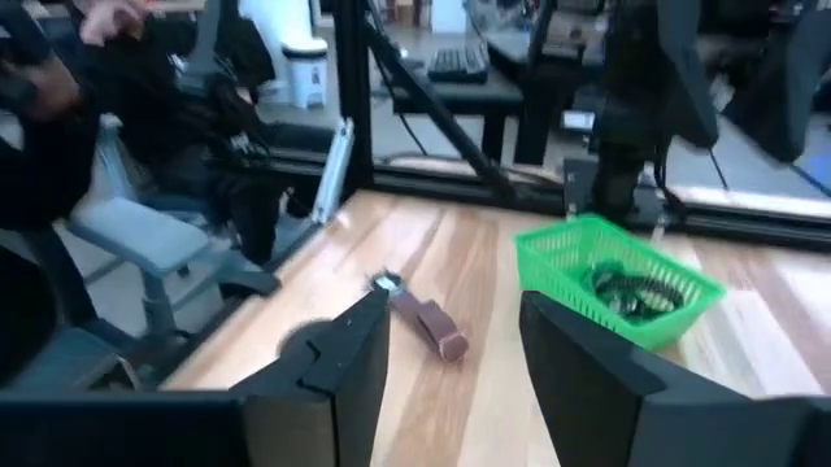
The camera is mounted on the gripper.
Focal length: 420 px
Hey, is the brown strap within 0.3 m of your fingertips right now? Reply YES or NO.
YES
